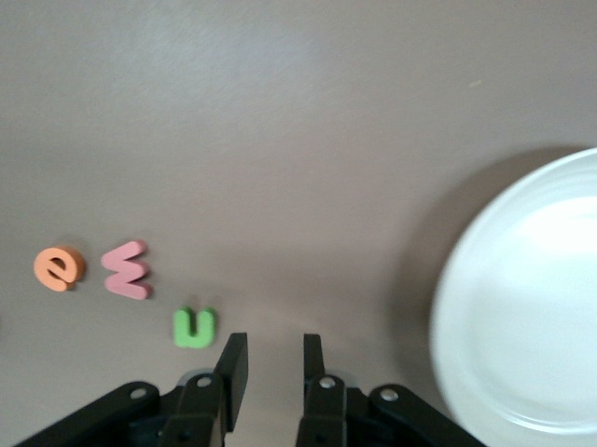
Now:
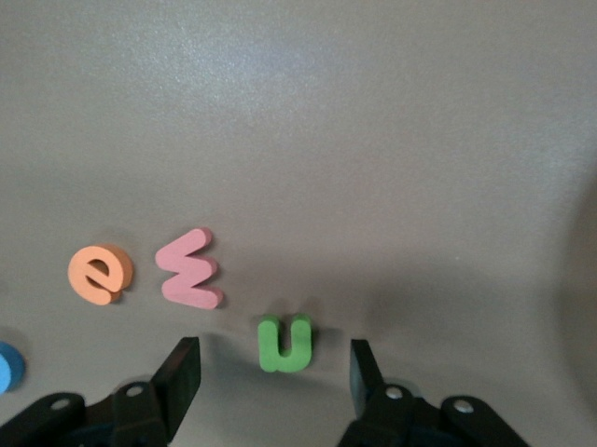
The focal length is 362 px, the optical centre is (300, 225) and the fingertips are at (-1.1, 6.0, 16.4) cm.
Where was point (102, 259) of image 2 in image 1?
[60, 258]
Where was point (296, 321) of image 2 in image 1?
[202, 312]
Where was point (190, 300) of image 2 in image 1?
[126, 292]
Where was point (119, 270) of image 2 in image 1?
[74, 267]
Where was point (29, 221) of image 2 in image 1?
[5, 224]
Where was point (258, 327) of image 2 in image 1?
[174, 314]
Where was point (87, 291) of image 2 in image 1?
[48, 280]
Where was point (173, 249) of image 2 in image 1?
[115, 254]
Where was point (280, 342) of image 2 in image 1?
[190, 326]
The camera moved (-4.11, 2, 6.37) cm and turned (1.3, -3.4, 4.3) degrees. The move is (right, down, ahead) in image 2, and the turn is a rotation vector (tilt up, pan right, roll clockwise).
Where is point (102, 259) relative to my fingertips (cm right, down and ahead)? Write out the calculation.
In image 1: (60, 258)
Lens distortion: small
Without the rotation = (60, 258) rotated by (-1.3, 3.4, -4.3) degrees = (92, 281)
Shift in y = 281 - 259 = 22 px
Pixels from centre = 281 - 225 = 56 px
Depth = (focal length * move down - pixels from centre * move ahead) / shift = (362 * 2 - 56 * 6.37) / 22 = (724 - 356.72) / 22 = 367.28 / 22 = 16.7 cm
Right of the camera: about -9.3 cm
Down from the camera: about 1.6 cm
From the fingertips = (right, down, depth) - fingertips = (-9.3, 1.6, 16.7) - (-1.1, 6.0, 16.4) = (-8.2, -4.4, 0.3) cm
Between the fingers? no
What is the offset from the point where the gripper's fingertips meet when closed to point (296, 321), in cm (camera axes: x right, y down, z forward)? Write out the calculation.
In image 1: (202, 312)
Lens distortion: small
Without the rotation = (202, 312) rotated by (-1.3, 3.4, -4.3) degrees = (231, 326)
Shift in x = 231 - 296 = -65 px
Pixels from centre = 231 - 300 = -69 px
Depth = (focal length * move right - pixels from centre * move ahead) / shift = (362 * (-4.11) - (-69) * 6.37) / (-65) = (-1487.82 - (-439.53)) / (-65) = -1048.29 / (-65) = 16.1 cm
Right of the camera = (x - centre x) * depth / focal length = (296 - 300) * 16.1 / 362 = -0.2 cm
Down from the camera = (y - centre y) * depth / focal length = (321 - 225) * 16.1 / 362 = 4.3 cm
From the fingertips = (right, down, depth) - fingertips = (-0.2, 4.3, 16.1) - (-1.1, 6.0, 16.4) = (0.9, -1.7, -0.3) cm
Between the fingers? maybe
